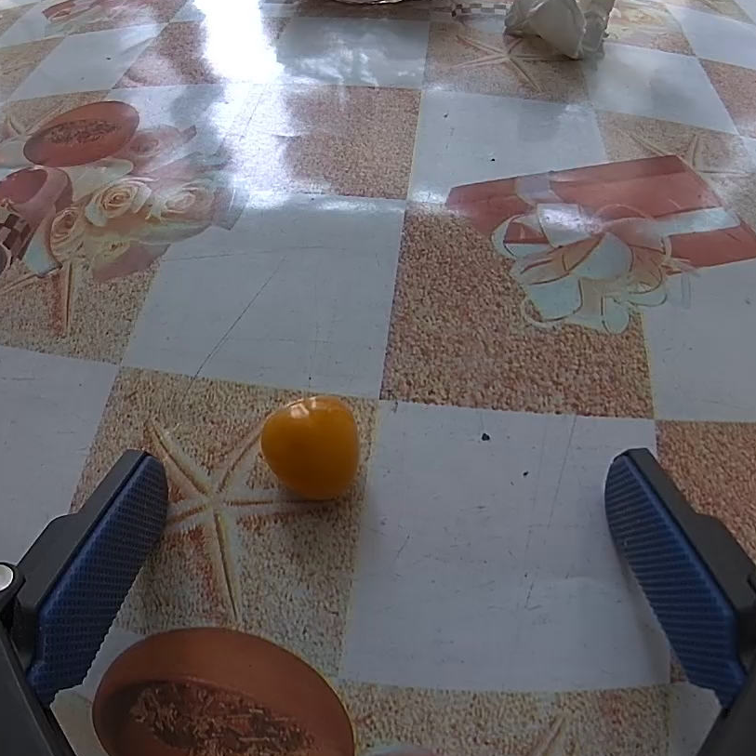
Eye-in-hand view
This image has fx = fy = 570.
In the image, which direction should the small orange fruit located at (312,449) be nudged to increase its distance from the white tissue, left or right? left
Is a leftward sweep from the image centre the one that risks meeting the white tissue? no
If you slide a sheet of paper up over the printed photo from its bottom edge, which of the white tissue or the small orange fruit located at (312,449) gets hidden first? the small orange fruit
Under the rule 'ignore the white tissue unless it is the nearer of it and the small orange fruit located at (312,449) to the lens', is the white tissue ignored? yes
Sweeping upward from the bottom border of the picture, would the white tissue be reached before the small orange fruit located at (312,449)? no
